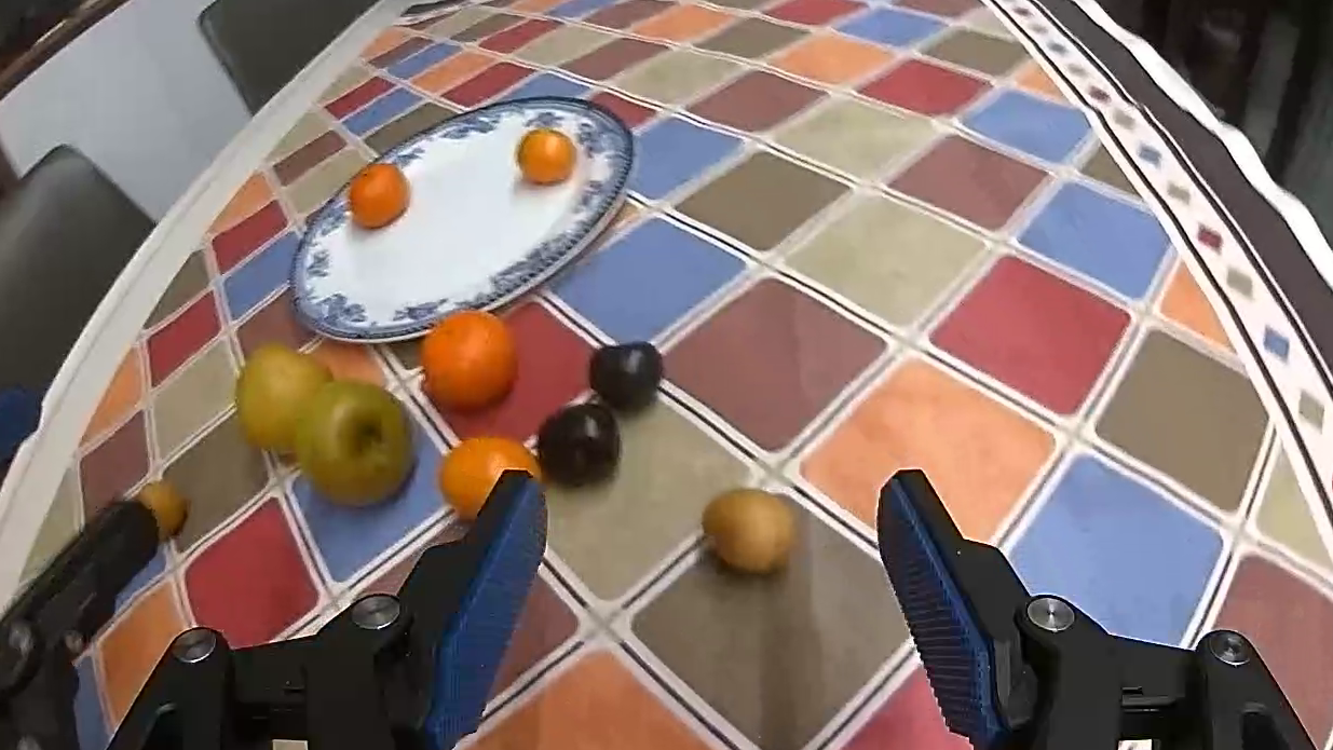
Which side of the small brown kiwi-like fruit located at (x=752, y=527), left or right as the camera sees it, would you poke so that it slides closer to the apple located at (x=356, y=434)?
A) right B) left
A
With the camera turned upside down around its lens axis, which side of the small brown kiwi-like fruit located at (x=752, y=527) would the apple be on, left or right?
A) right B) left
A
